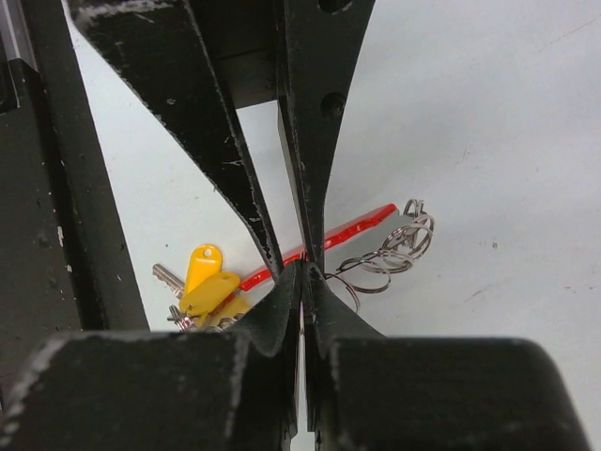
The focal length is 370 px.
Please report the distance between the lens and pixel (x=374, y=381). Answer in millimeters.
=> 32
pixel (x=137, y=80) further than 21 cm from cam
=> no
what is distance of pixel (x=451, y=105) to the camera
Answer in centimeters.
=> 28.1
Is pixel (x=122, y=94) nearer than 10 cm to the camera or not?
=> no
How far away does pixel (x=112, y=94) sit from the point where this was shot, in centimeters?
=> 28.3
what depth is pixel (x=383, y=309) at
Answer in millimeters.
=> 252
